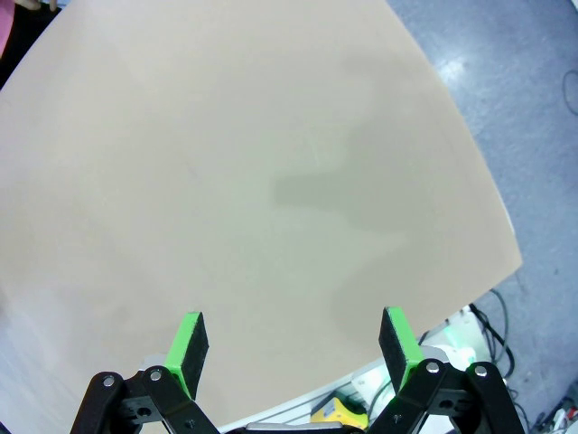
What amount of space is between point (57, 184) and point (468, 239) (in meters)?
0.493

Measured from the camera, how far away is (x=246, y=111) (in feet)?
1.008

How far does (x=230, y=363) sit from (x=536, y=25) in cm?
171.0

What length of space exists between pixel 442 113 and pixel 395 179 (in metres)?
0.086

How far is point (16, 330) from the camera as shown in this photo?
40.7 cm

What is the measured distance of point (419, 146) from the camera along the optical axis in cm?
30.6

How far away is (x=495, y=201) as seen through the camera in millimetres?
314

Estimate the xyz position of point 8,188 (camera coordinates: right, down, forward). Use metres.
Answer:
(-0.401, -0.051, 0.342)

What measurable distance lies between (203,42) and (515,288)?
1.577 m

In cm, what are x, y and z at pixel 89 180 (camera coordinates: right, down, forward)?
(-23.4, -5.1, 33.3)

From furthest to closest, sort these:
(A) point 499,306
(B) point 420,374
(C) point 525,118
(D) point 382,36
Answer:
(A) point 499,306 → (C) point 525,118 → (D) point 382,36 → (B) point 420,374

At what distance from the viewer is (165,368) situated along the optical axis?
0.297 ft

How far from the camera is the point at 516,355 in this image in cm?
134.9

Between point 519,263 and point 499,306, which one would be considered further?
point 499,306

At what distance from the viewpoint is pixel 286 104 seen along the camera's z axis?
304mm

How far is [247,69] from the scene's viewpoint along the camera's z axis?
29.7 cm

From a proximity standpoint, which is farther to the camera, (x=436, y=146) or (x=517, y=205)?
(x=517, y=205)

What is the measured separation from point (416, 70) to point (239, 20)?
184mm

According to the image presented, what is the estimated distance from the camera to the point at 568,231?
3.848 ft

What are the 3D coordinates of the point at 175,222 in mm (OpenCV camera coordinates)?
(-123, -1, 340)

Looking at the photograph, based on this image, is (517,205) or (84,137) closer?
(84,137)

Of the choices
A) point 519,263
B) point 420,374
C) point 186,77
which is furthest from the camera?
point 519,263

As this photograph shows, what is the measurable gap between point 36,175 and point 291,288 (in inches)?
14.12
